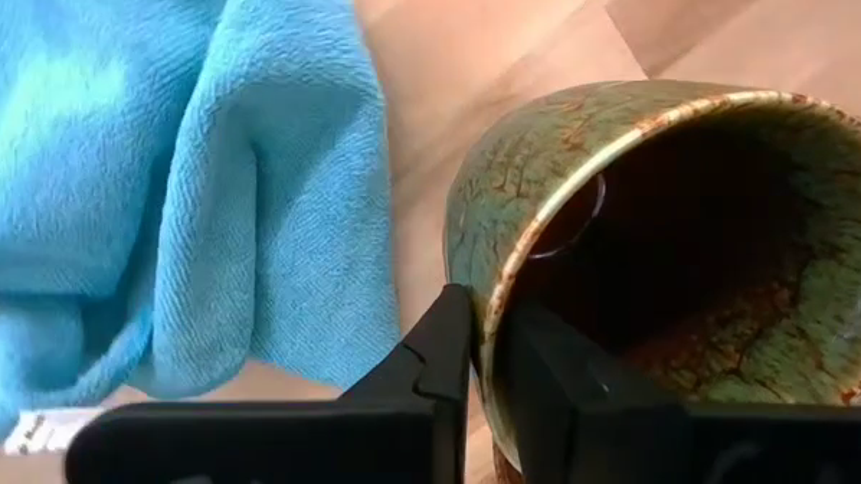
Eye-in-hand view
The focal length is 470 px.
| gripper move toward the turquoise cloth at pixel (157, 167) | left: 11.2 cm; up: 2.0 cm; forward: 6.2 cm |
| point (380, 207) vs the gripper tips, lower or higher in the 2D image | higher |
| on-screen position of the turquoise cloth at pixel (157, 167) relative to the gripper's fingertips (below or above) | above |
